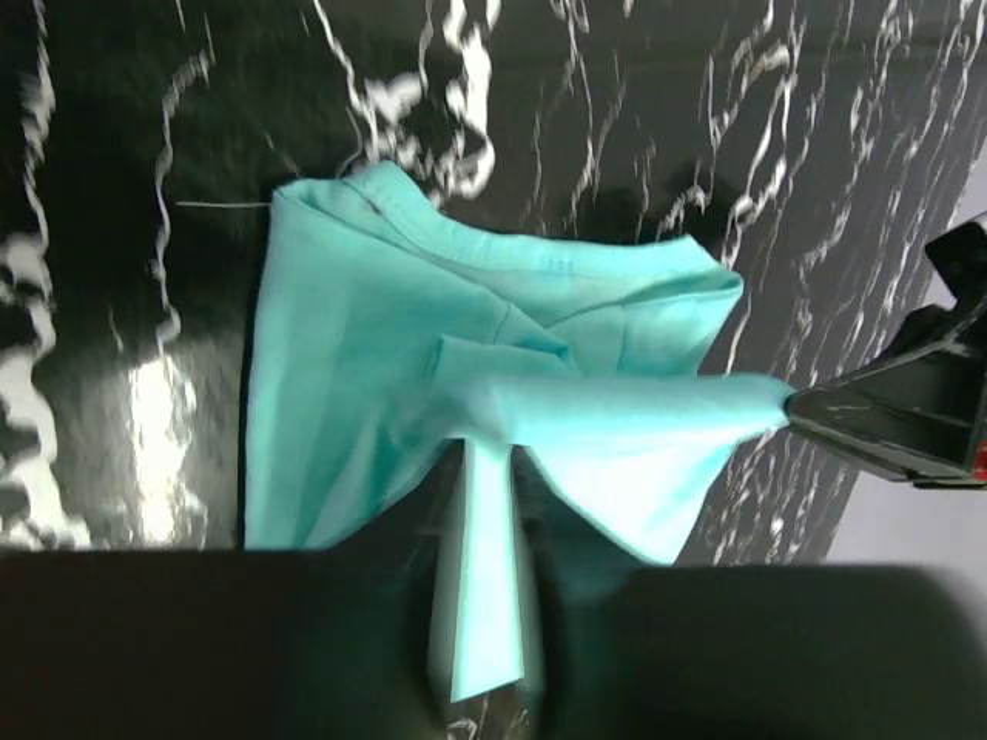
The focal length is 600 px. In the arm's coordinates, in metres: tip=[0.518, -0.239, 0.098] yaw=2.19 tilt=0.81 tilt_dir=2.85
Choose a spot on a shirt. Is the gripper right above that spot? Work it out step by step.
Shirt: at (387, 355)
Where the gripper would land: (349, 365)
Gap right in the image ≈ 0.013 m
Gap up in the image ≈ 0.002 m
Image right, in the arm's axes = (cos(yaw), sin(yaw)) = (cos(2.19), sin(2.19)) = (-0.580, 0.814)
Image up, in the arm's axes = (-sin(yaw), cos(yaw)) = (-0.814, -0.580)
Move = gap right × image right + gap up × image up = 0.013 × (-0.580, 0.814) + 0.002 × (-0.814, -0.580) = (-0.009, 0.009) m
Goal = tip + move = (0.518, -0.239) + (-0.009, 0.009) = (0.509, -0.230) m
Length of the move = √((-0.009)² + 0.009²) = 0.013 m
Lined up (within 0.02 m)? 0.013 < 0.02, so yes
